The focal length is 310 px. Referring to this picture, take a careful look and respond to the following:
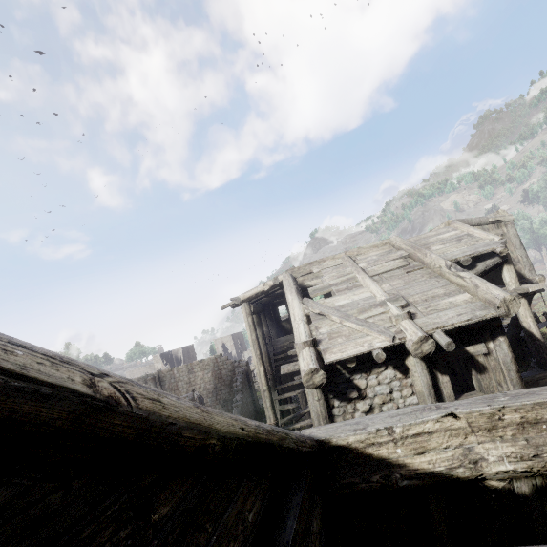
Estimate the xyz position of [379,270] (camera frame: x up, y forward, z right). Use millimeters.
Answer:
(72, 10584, 3704)

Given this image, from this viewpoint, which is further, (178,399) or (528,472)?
(528,472)

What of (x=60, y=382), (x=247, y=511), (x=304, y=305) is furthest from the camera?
(x=304, y=305)

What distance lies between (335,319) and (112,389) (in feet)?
25.1

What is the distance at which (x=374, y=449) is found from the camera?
3580mm

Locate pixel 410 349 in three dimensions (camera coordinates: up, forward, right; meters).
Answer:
(-1.73, 6.76, 3.10)

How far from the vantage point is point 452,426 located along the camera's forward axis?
3383mm

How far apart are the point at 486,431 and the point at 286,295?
8.25 metres

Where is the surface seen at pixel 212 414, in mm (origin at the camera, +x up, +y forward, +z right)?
(-881, 1862, -375)

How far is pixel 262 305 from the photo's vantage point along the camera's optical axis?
16679 millimetres

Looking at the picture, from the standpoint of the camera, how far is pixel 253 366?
157ft

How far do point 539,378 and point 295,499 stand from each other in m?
10.6

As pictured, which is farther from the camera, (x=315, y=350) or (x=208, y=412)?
(x=315, y=350)

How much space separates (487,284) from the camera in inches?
294

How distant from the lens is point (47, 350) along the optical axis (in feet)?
3.86

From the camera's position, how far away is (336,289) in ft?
34.1

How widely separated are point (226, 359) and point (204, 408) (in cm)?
3186

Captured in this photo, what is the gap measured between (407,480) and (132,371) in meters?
75.0

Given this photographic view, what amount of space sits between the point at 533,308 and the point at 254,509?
36.3 meters

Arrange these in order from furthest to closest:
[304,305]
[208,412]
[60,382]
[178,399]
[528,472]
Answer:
[304,305] → [528,472] → [208,412] → [178,399] → [60,382]

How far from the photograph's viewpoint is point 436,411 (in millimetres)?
3492

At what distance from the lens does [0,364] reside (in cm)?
91

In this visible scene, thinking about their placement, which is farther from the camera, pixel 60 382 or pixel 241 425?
pixel 241 425
